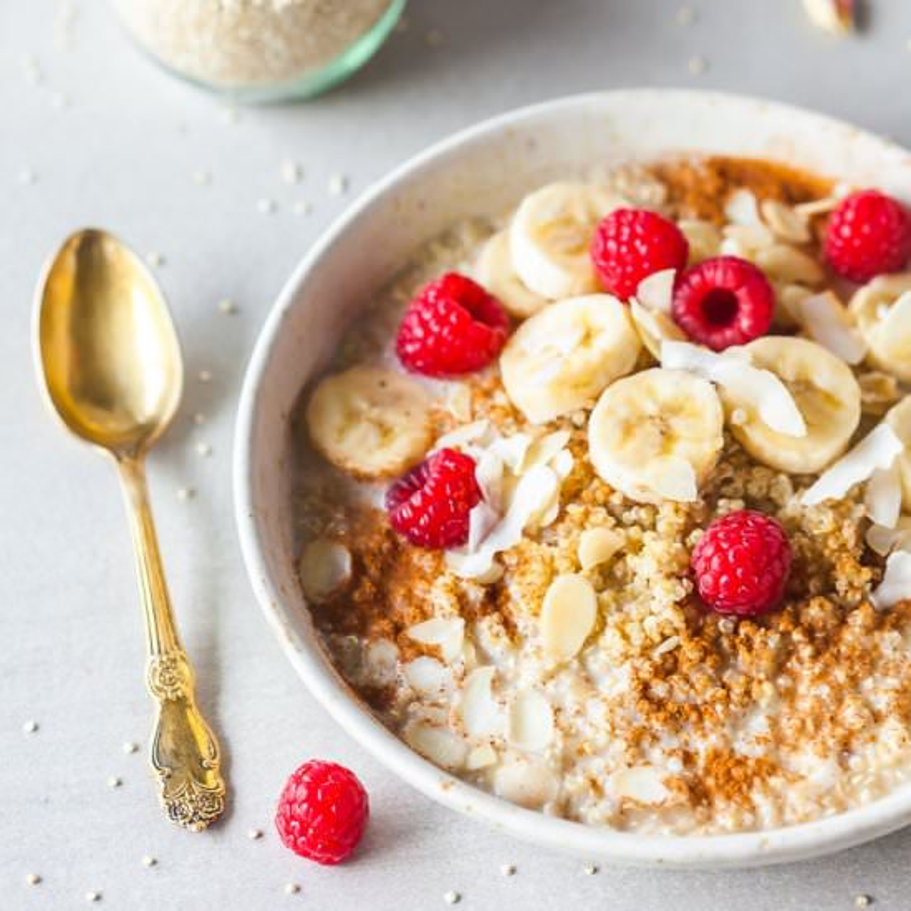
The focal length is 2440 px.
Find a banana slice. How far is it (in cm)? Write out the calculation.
Position in the image: (568, 355)
Edges: (509, 396), (628, 313)
Size in pixels = √((628 − 509)² + (396 − 313)²) = 145 px
Actual size ≈ 3.0 cm
Depth = focal length × actual size / size in pixels = 2440 × 3.0 / 145 = 50.5 cm
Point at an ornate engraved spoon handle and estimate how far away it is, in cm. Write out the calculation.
Position in the image: (171, 679)
Edges: (128, 457), (201, 829)
Size in pixels = √((201 − 128)² + (829 − 457)²) = 379 px
Actual size ≈ 7.8 cm
Depth = focal length × actual size / size in pixels = 2440 × 7.8 / 379 = 50.2 cm
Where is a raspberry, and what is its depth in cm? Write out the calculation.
Position in the image: (451, 328)
Edges: (400, 355), (501, 303)
Size in pixels = √((501 − 400)² + (355 − 303)²) = 114 px
Actual size ≈ 2.4 cm
Depth = focal length × actual size / size in pixels = 2440 × 2.4 / 114 = 51.4 cm
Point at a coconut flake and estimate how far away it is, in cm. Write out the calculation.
Position in the image: (739, 383)
Edges: (666, 342), (805, 424)
Size in pixels = √((805 − 666)² + (424 − 342)²) = 161 px
Actual size ≈ 3.3 cm
Depth = focal length × actual size / size in pixels = 2440 × 3.3 / 161 = 50.0 cm
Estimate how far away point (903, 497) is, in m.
0.494
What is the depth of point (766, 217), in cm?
53.8
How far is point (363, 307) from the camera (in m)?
0.540
